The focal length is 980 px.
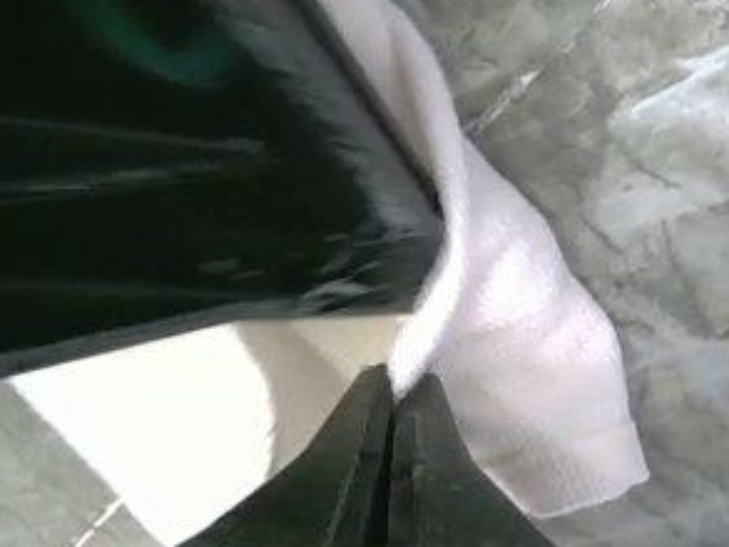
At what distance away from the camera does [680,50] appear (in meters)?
0.145

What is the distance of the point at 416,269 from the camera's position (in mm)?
135

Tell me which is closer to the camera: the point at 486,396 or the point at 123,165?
the point at 123,165

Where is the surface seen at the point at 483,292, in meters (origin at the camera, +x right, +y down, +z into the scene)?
(0.018, 0.003, 0.144)

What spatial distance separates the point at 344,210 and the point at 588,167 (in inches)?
2.07

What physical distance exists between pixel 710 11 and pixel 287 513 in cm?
9.9

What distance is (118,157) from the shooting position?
0.098m

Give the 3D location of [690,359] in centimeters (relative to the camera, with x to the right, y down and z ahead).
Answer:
(5.4, 1.4, 15.8)

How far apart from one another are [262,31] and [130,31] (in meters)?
0.013

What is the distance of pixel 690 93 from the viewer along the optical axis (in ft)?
0.480

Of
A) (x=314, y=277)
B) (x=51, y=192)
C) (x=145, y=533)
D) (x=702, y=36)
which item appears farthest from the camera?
(x=145, y=533)

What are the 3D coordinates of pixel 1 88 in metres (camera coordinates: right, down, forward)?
(-0.031, -0.016, 0.087)

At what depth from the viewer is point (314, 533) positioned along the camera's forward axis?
3.38 inches

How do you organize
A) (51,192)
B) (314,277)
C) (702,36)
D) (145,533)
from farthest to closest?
(145,533)
(702,36)
(314,277)
(51,192)

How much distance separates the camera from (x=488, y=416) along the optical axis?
15.0 cm

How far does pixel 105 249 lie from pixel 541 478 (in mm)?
85

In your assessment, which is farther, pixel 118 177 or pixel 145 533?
pixel 145 533

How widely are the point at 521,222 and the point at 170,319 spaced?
0.059 metres

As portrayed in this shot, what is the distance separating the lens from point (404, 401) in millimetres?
130

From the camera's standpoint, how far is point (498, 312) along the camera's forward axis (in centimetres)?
14.6

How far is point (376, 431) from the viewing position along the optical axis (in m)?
0.116

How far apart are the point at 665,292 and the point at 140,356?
8.6 centimetres

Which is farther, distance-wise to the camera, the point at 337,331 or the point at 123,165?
the point at 337,331
